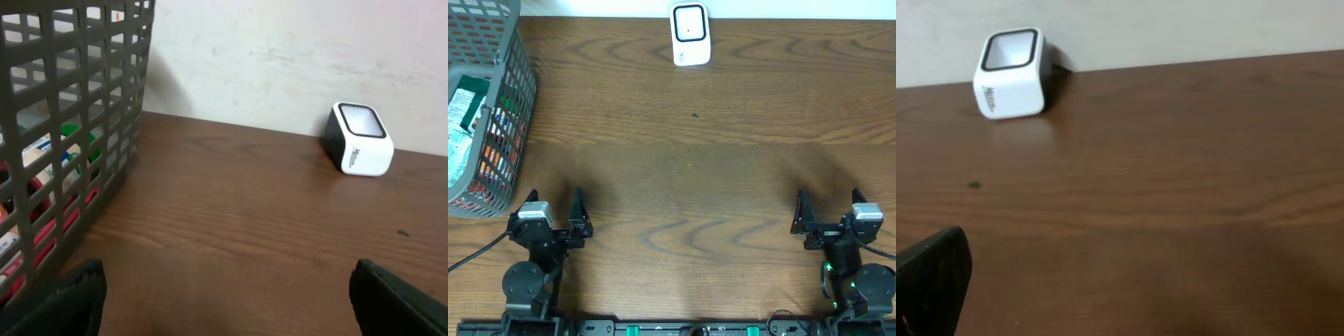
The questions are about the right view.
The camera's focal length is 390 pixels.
Laterally, the scanner located at (1011, 73) lies away from the gripper tips by 19.2 centimeters left.
Seen from the camera, the scanner located at (1011, 73) lies at a depth of 49.1 centimeters.
